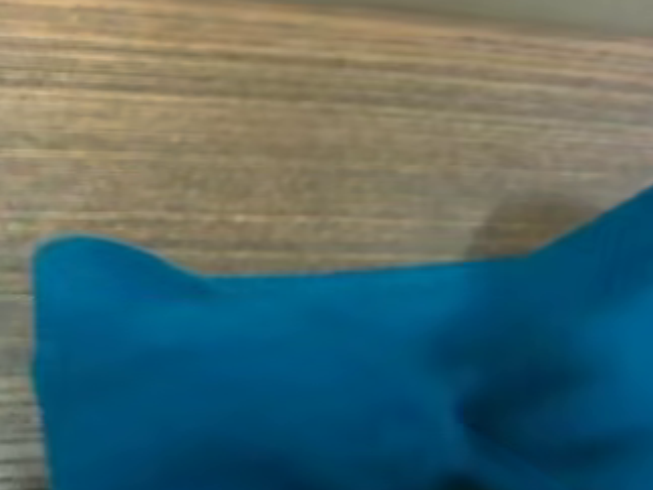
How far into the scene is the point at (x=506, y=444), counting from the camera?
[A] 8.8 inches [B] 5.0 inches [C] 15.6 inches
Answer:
B
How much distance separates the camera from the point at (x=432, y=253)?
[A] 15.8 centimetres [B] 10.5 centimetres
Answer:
A
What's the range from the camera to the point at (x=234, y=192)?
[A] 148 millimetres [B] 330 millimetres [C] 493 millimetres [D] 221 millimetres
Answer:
A
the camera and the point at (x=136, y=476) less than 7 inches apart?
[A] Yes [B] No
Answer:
A
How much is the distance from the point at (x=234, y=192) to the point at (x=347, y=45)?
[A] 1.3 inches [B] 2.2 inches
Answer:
B
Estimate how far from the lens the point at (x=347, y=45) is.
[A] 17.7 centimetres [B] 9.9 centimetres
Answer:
A
